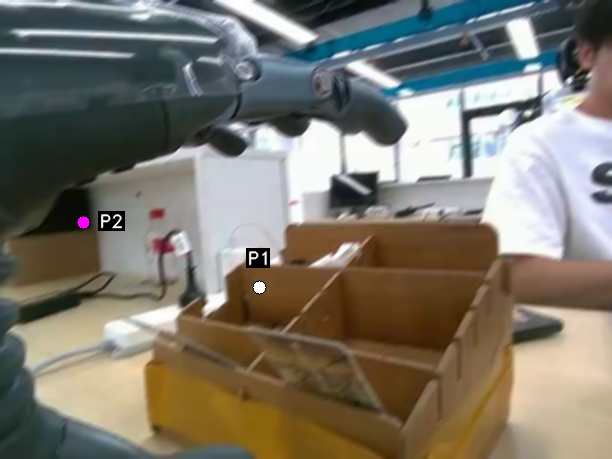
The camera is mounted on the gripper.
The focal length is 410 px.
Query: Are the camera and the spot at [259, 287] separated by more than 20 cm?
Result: yes
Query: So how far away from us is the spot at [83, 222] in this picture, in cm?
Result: 108.9 cm
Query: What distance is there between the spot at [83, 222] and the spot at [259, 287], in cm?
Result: 93.1 cm
